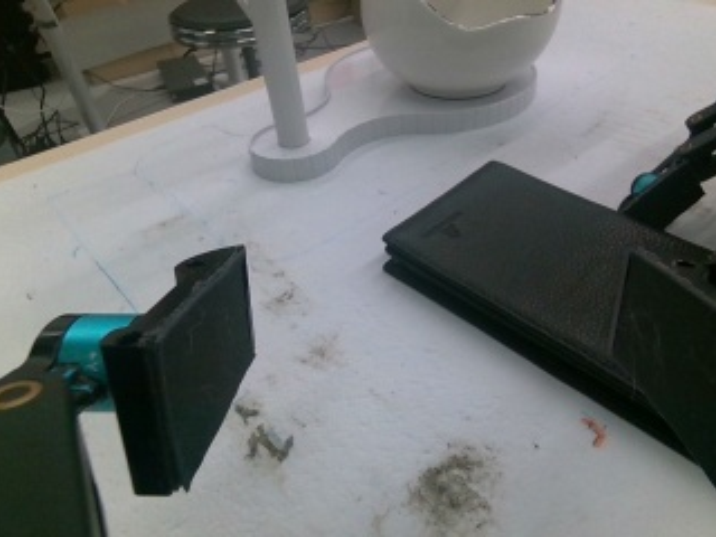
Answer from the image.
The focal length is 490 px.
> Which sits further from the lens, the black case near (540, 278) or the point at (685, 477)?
The black case near (540, 278), it's more distant.
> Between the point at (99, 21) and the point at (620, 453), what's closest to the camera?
Going with the point at (620, 453).
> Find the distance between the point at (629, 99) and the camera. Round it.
The camera is 14 inches from the point at (629, 99).
